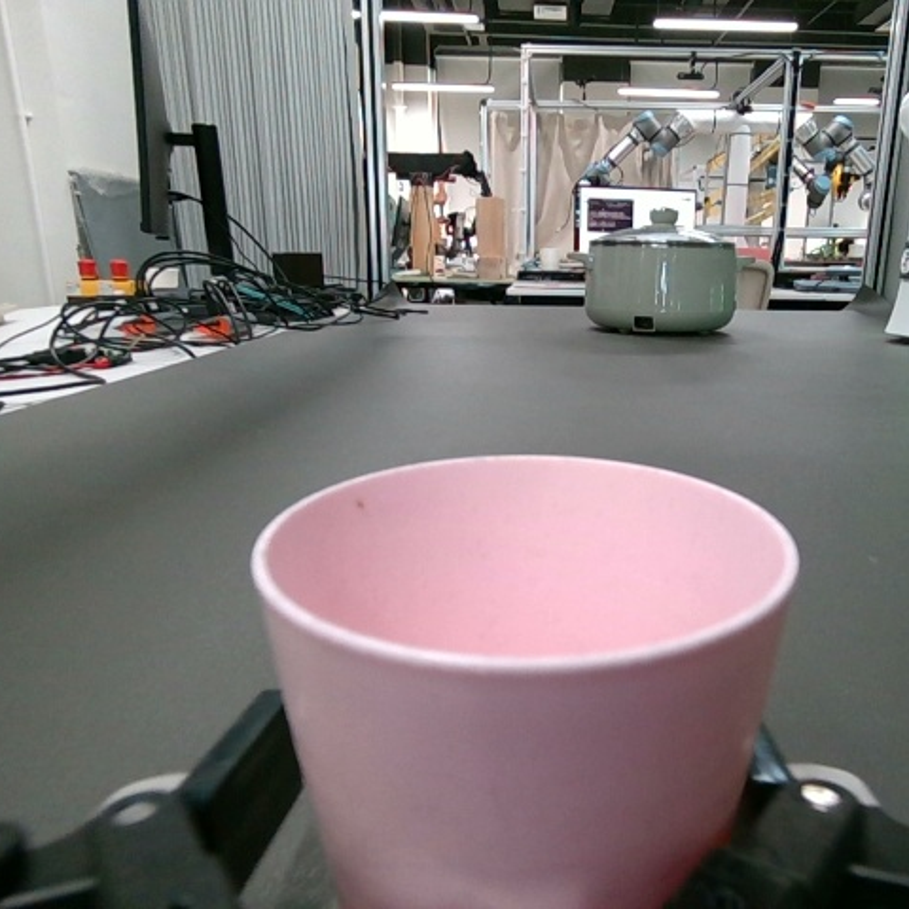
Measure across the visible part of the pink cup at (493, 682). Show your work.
True size ≈ 6.8 cm
Edge pixels: (281, 682), (767, 682)
Size in pixels = 767 - 281 = 486 px
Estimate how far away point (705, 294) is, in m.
1.12
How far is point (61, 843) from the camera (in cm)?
10.8
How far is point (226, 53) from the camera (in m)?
2.62
